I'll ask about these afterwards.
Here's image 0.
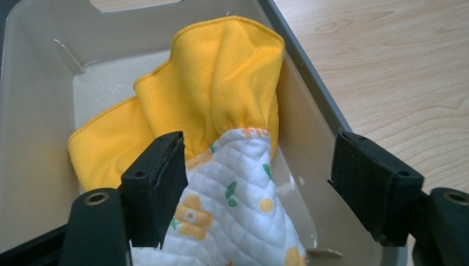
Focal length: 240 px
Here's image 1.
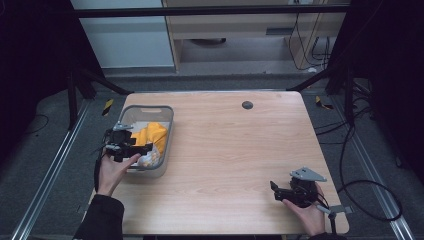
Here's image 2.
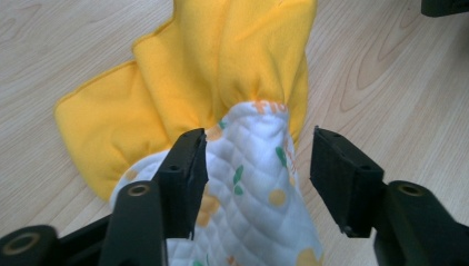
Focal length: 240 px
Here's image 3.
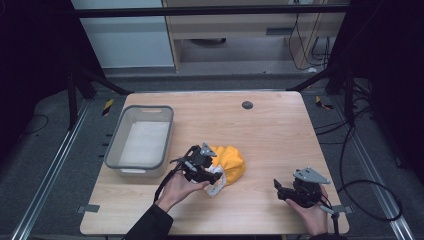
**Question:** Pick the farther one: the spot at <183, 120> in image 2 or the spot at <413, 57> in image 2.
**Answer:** The spot at <413, 57> in image 2, I'd say.

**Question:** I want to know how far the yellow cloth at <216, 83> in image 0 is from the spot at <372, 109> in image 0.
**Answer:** Around 20.0 centimeters, point to point.

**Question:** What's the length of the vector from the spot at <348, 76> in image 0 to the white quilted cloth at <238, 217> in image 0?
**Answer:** Approximately 22.7 centimeters.

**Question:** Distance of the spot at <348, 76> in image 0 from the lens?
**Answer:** 27.9 centimeters, roughly.

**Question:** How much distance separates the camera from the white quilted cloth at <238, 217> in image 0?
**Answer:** Looks like 12.9 centimeters.

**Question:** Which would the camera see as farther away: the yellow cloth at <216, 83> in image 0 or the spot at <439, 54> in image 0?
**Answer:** I think the spot at <439, 54> in image 0.

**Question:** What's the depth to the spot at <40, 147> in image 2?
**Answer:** It's roughly 17.8 centimeters from the lens.

